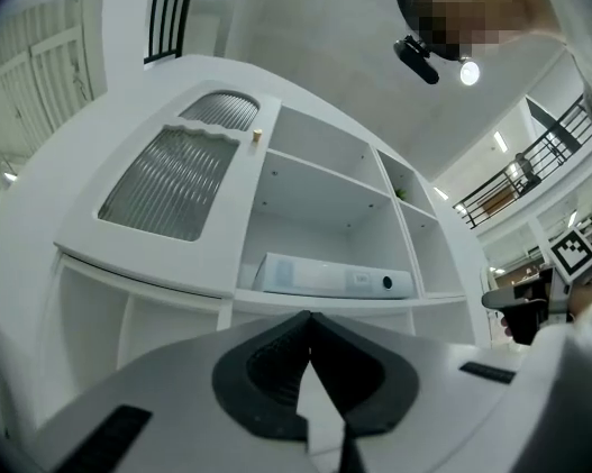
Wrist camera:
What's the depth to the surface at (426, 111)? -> Somewhere near 245.2 cm.
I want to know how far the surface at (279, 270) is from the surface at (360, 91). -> Approximately 427.3 cm.
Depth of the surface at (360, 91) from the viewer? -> Around 279.0 cm.
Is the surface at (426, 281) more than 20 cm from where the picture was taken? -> yep
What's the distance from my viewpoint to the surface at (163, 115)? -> About 28.6 cm from the camera.
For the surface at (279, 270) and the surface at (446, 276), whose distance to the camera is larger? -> My answer is the surface at (446, 276).
